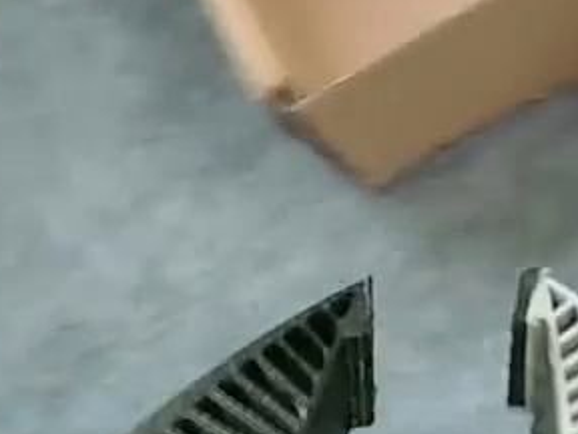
**I want the one farther from the camera, the point at (x=366, y=384) or the point at (x=75, y=205).
[A] the point at (x=75, y=205)
[B] the point at (x=366, y=384)**
[A] the point at (x=75, y=205)

**I want the one farther from the camera, the point at (x=79, y=224) or the point at (x=380, y=254).
[A] the point at (x=79, y=224)
[B] the point at (x=380, y=254)**
[A] the point at (x=79, y=224)

**Length of the straight line joining the point at (x=366, y=384) and the point at (x=75, y=205)?
[A] 6.9 inches
[B] 3.5 inches**
[A] 6.9 inches

**At what distance from the camera does the point at (x=271, y=288) appear?
[A] 9.7 inches
[B] 21.3 inches**
[A] 9.7 inches

**Depth to the point at (x=167, y=380), please.
[A] 9.9 inches
[B] 3.0 inches
[C] 5.5 inches**
[A] 9.9 inches

**What is the distance between the camera and the point at (x=29, y=380)?
[A] 4.9 inches
[B] 2.2 inches
[C] 23.2 inches
[D] 10.6 inches**
[D] 10.6 inches

